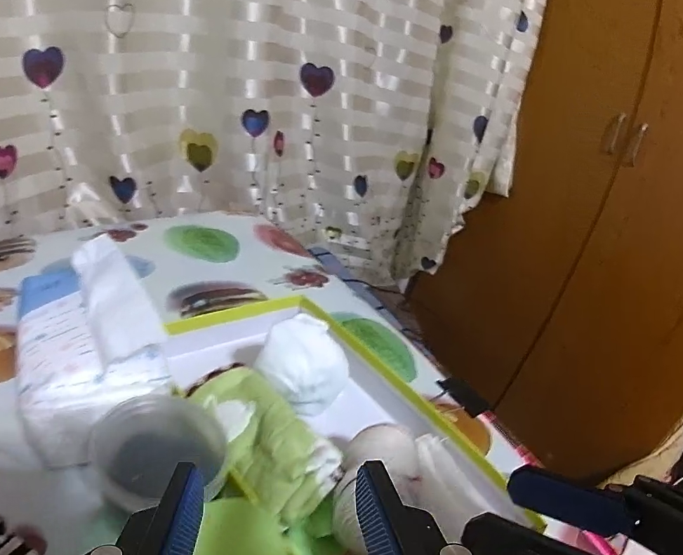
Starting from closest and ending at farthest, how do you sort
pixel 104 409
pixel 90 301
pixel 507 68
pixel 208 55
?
pixel 104 409, pixel 90 301, pixel 208 55, pixel 507 68

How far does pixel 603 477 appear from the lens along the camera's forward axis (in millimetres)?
812

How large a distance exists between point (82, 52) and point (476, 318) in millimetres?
1024

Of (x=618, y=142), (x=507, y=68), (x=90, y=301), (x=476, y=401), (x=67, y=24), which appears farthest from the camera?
(x=507, y=68)

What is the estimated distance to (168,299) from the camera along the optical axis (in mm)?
392

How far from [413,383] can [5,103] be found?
2.034 feet

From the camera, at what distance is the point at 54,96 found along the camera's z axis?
0.488m

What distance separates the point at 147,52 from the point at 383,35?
447 millimetres

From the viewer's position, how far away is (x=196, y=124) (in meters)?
0.642

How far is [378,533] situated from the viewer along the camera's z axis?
8.7cm

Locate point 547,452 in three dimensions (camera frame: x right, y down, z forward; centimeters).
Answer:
(53.5, 40.8, 93.9)

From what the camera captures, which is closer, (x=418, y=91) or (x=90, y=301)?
(x=90, y=301)

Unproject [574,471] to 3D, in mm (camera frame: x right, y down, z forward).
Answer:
(592, 433, 875)

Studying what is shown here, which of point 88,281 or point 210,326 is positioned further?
point 210,326

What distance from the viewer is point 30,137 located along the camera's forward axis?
47.8cm

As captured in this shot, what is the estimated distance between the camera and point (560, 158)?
0.874 metres

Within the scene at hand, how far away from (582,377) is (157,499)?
962 mm

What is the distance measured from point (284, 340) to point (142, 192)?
467mm

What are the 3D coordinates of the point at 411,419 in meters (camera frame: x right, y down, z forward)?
(0.055, 0.106, 0.313)

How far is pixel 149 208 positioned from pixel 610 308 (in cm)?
92.0

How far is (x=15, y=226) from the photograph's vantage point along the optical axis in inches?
19.17

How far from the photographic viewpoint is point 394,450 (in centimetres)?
22.1
